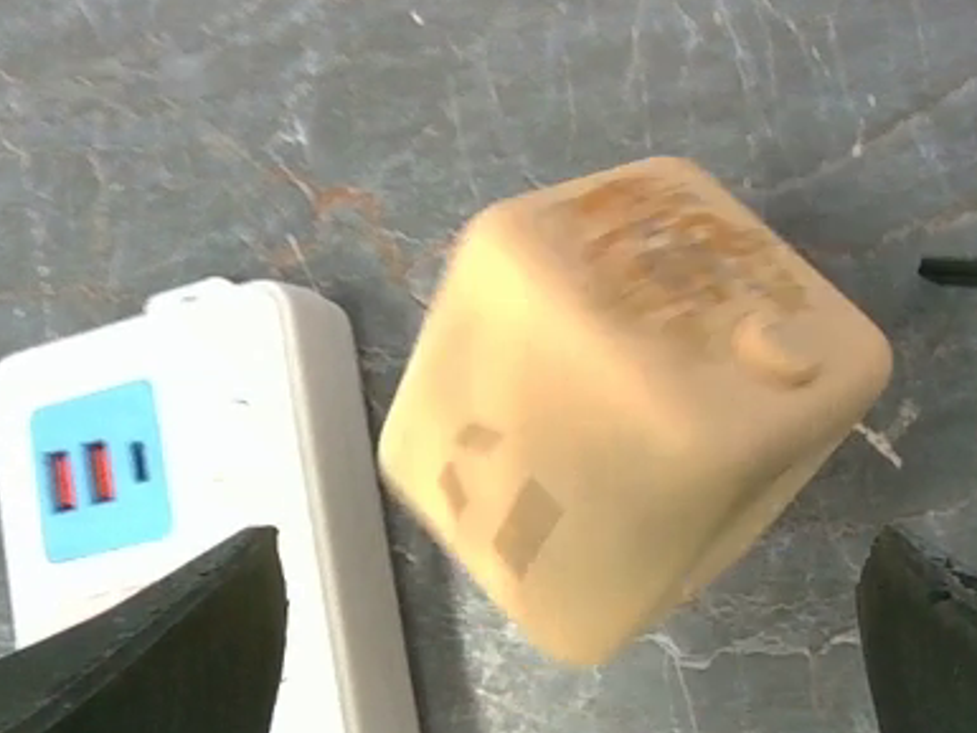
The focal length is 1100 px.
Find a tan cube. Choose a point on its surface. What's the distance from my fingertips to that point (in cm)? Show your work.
Where the fingertips would meet: pixel (571, 548), depth ≈ 15.0 cm
Tan cube: pixel (645, 376), depth ≈ 14.9 cm
Ahead = object depth - fingertip depth = 14.9 - 15.0 = -0.1 cm
Right of the fingertips ≈ 1.0 cm
Down from the fingertips ≈ -2.3 cm
Total distance = √(ahead² + right² + down²) = √((-0.1)² + 1.0² + (-2.3)²) = 2.5 cm
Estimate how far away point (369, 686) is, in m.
0.213
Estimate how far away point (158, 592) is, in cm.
11.6
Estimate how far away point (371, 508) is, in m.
0.228
